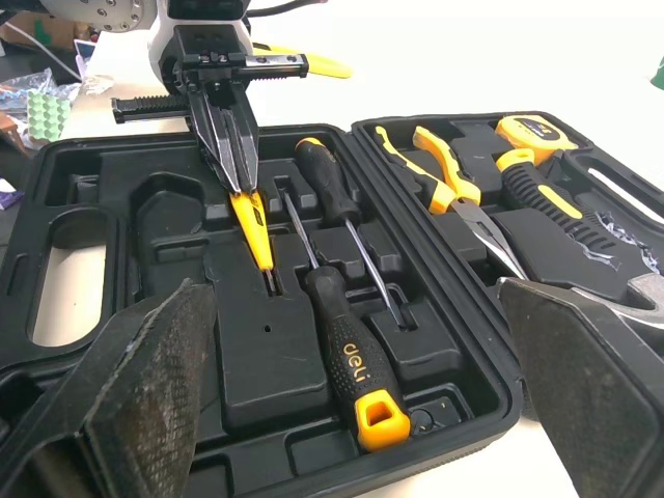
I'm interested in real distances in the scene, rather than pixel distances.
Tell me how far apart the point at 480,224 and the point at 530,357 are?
16.1 centimetres

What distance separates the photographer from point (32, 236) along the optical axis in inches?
7.38

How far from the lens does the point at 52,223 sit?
0.197 meters

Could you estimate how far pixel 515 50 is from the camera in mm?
583

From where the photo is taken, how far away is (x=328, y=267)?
0.198 m

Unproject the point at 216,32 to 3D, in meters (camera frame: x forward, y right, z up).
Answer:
(0.250, -0.073, 0.134)

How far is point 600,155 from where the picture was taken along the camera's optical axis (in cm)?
30.6

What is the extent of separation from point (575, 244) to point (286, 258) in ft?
0.530

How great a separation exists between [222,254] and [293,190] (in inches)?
2.70

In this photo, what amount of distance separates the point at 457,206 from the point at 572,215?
6.9cm

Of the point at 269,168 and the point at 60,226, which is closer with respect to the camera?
the point at 60,226

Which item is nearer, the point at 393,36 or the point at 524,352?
the point at 524,352

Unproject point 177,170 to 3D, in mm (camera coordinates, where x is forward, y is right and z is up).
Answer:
(248, -95, 48)

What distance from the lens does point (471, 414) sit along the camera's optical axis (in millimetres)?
162

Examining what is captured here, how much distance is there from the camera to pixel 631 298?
0.204 m

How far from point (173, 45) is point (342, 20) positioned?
0.436 m

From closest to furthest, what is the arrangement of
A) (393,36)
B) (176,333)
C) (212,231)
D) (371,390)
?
(176,333) → (371,390) → (212,231) → (393,36)

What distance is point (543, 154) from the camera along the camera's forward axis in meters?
0.302

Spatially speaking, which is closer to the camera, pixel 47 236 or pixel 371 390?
pixel 371 390

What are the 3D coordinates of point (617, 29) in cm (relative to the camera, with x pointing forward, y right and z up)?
(68.0, 48.4, 37.2)

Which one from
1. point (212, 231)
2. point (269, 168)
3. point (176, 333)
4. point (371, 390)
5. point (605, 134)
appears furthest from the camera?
point (605, 134)

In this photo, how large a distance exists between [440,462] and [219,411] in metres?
0.083

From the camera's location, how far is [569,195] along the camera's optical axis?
0.852ft
